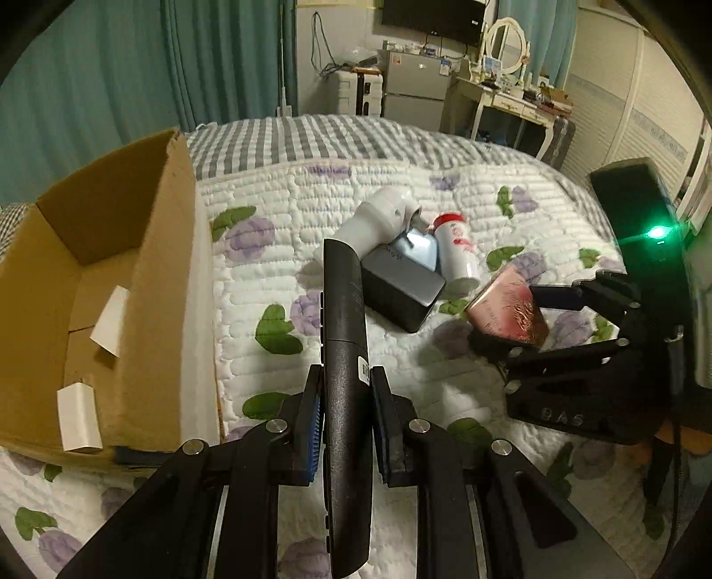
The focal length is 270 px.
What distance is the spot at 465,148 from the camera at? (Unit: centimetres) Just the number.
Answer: 38.8
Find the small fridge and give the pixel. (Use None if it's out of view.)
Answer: 413,84
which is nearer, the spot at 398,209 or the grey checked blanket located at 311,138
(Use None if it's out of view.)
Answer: spot at 398,209
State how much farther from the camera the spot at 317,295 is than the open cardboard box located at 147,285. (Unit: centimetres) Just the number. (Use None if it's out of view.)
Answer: 13.7
